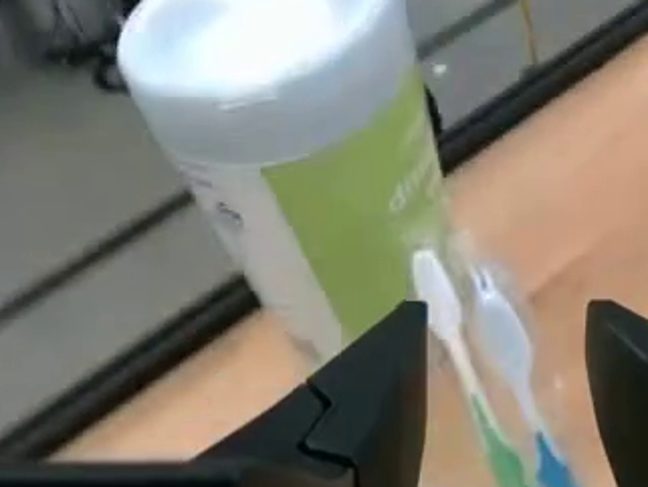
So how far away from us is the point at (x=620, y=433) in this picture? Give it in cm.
It's 8.6 centimeters away.

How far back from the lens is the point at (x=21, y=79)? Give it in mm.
Maybe 2517 millimeters.

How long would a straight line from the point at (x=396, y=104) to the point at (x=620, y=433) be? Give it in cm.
Around 17.3 centimeters.

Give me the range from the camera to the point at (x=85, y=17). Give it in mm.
The point at (x=85, y=17) sits about 2529 millimeters away.

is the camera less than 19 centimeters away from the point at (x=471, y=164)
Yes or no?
No

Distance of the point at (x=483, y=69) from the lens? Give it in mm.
About 1840 millimeters from the camera.

